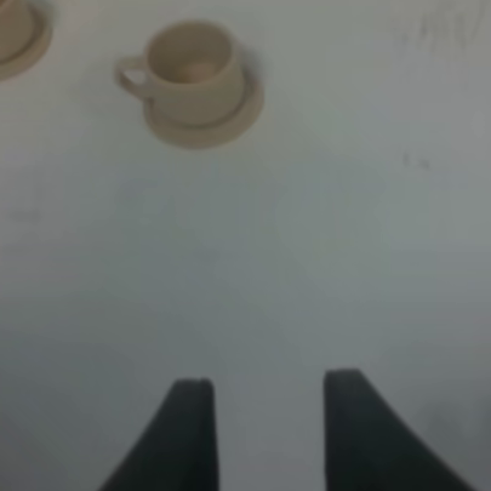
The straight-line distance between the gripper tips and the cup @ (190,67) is 29.8 cm.
